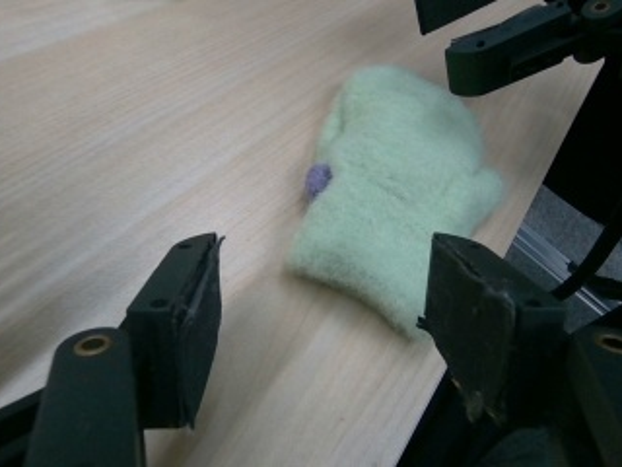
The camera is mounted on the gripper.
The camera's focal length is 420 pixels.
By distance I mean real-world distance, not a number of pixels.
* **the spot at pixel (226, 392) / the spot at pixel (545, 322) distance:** 0.087 m
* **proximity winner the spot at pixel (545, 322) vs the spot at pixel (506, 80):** the spot at pixel (545, 322)
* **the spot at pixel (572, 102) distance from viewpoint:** 0.288 m
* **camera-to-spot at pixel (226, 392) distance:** 0.121 m
